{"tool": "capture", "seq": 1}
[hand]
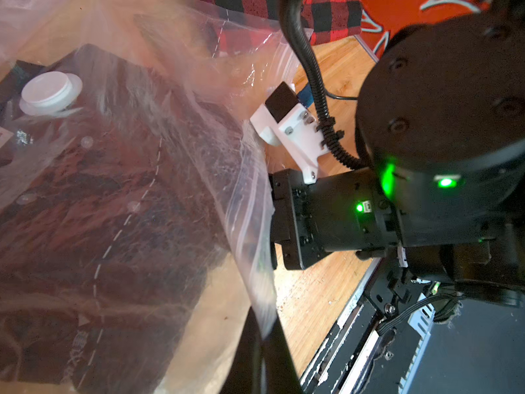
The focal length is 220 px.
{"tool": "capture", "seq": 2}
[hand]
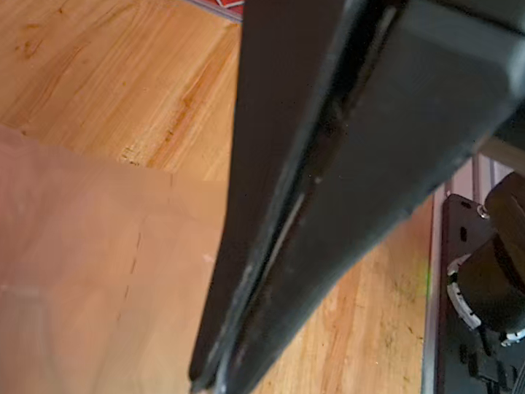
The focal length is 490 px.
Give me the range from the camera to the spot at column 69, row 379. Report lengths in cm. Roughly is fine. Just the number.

32

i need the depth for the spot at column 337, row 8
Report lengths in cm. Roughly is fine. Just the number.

8

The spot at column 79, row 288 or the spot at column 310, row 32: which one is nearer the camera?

spot at column 310, row 32

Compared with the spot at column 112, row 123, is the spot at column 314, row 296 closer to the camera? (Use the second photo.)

yes

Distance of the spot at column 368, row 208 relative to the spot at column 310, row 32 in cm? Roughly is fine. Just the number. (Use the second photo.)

3

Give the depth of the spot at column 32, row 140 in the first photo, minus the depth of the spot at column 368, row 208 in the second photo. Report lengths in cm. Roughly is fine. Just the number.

11

